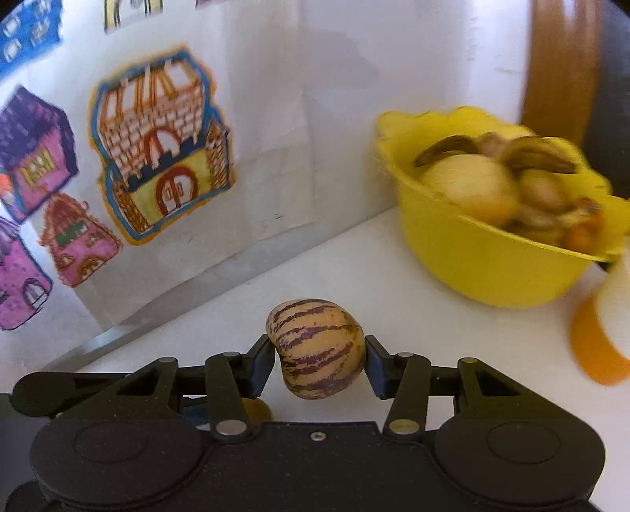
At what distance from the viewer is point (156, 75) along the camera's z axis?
111 millimetres

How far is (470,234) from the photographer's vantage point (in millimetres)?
141

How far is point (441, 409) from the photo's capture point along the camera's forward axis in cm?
15.5

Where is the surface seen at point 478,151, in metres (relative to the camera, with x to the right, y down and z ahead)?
(0.132, -0.099, 0.203)

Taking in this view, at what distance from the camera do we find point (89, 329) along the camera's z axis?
0.161 meters

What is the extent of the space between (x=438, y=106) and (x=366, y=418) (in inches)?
11.47

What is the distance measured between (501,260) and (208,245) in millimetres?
189

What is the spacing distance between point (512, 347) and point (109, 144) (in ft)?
0.945

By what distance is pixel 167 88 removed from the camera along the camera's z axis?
119mm

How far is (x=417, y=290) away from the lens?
22.1 cm

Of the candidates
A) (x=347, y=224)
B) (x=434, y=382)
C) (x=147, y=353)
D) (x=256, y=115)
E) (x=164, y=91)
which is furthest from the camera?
(x=347, y=224)

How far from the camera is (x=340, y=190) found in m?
0.243

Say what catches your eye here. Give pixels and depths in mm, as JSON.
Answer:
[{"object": "purple-striped pepino melon", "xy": [315, 348], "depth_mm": 113}, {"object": "yellow fruit bowl", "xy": [484, 268], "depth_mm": 159}]

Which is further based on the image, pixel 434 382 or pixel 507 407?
pixel 434 382

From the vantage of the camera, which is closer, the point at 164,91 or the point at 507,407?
the point at 507,407

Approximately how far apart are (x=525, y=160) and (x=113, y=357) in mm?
365

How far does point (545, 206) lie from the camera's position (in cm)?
16.8

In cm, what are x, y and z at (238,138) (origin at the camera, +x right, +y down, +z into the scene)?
(-4.9, -8.2, 16.3)
